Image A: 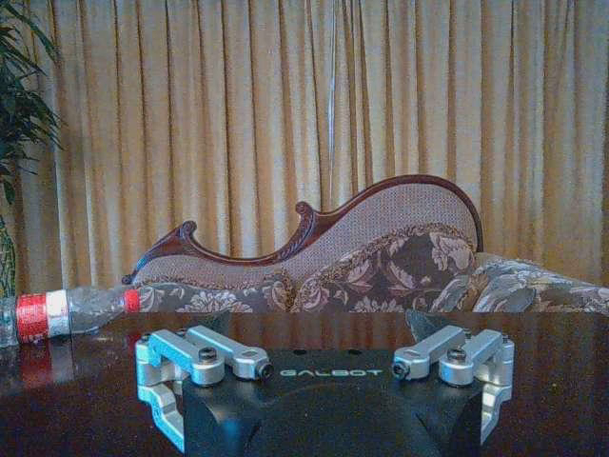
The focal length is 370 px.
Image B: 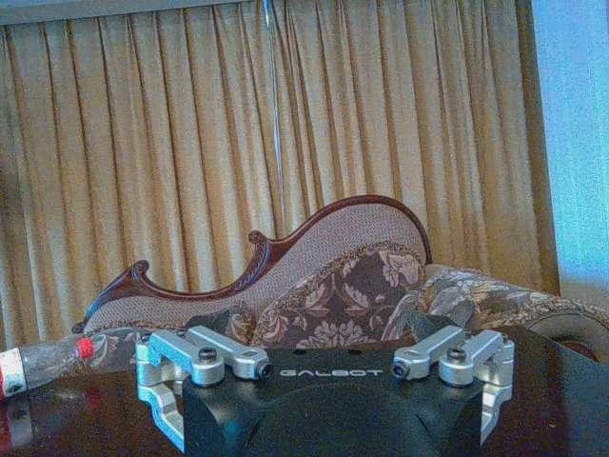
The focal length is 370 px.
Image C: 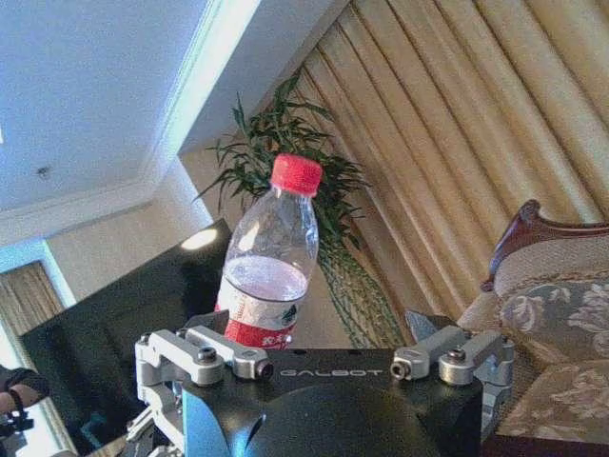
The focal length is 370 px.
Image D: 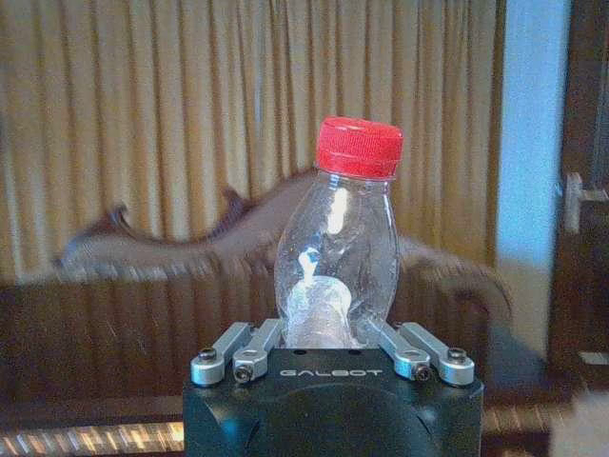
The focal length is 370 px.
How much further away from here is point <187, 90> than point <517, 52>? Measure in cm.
38 cm
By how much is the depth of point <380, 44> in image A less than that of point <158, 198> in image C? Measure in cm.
111 cm
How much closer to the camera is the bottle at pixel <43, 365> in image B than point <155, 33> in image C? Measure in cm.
136 cm
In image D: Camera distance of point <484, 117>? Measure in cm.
249 cm
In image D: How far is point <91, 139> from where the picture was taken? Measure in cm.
232 cm
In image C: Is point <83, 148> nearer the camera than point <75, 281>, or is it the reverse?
Point <83, 148>
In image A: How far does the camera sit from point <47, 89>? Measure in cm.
233 cm
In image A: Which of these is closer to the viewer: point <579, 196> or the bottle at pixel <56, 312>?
The bottle at pixel <56, 312>
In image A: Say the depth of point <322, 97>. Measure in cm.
220 cm
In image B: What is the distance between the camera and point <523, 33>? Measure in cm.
228 cm
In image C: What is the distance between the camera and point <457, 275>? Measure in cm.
238 cm
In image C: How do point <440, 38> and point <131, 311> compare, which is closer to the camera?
Point <440, 38>
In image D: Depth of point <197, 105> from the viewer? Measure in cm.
234 cm
